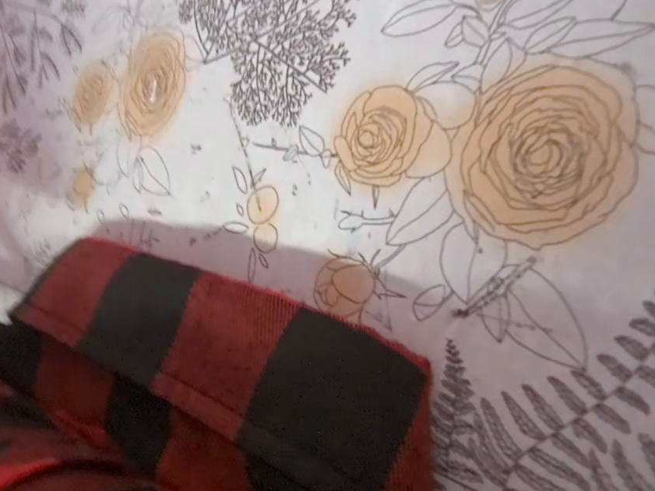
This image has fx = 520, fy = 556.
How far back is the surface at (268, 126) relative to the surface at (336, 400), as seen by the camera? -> Close to 4.1 centimetres.
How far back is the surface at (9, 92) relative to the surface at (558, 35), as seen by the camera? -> Close to 14.6 centimetres.
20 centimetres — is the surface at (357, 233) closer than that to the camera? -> yep
